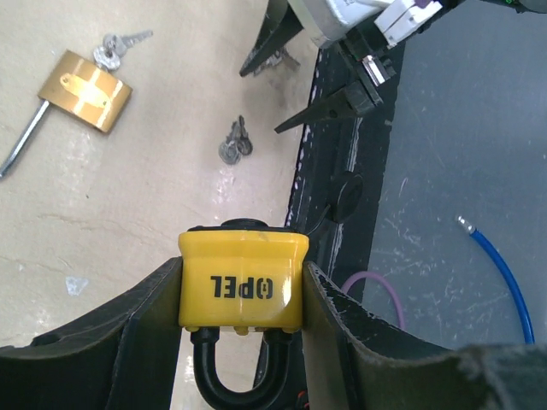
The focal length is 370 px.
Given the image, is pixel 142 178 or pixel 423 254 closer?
pixel 142 178

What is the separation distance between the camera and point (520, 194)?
54.8 cm

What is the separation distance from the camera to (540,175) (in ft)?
1.879

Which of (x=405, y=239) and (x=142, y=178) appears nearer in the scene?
(x=142, y=178)

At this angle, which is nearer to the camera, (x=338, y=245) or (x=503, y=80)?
(x=338, y=245)

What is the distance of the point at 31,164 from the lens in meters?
0.283

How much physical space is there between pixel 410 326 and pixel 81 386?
45.0 centimetres

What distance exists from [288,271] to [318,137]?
0.961ft

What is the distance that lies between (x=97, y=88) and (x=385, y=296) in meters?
0.365

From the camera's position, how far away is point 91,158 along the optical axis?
302 mm

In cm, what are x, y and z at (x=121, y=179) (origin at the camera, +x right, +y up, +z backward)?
(-13.1, 2.2, -31.3)

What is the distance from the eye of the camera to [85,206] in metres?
0.299

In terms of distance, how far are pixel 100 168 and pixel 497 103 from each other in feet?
1.745

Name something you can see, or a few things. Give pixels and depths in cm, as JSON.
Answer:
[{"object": "yellow padlock", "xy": [243, 291], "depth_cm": 12.2}]

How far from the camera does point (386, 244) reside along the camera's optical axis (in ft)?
1.417

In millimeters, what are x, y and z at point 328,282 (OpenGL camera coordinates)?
(18, -25, -119)

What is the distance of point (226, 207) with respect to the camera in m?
0.354

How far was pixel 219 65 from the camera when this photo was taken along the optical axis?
356mm
